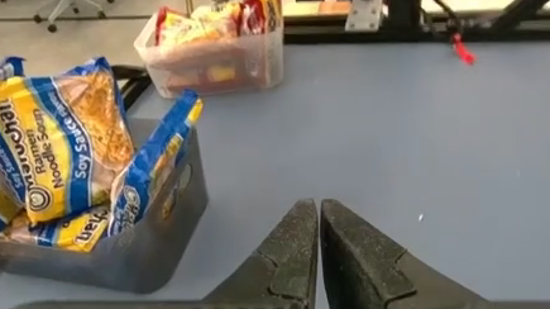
does the surface at (10,12) exceed 300 inches in distance from the camera
no
Judge whether the surface at (311,132) lies more than 10 inches away from the camera.
yes
Along the viewing direction, how far away is the surface at (406,85)? Roughly is fine.
The camera is 21 inches from the surface at (406,85).
